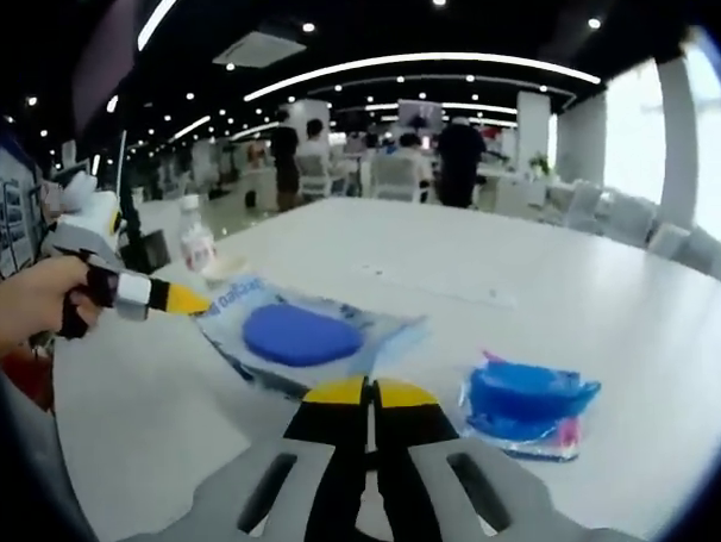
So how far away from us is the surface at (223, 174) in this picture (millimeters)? 4463
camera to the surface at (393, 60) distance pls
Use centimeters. 295.1
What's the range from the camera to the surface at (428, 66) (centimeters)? 355.3
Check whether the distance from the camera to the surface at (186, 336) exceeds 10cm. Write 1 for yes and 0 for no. 1
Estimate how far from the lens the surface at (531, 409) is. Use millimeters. 156
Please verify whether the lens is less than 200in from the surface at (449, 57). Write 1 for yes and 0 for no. 1
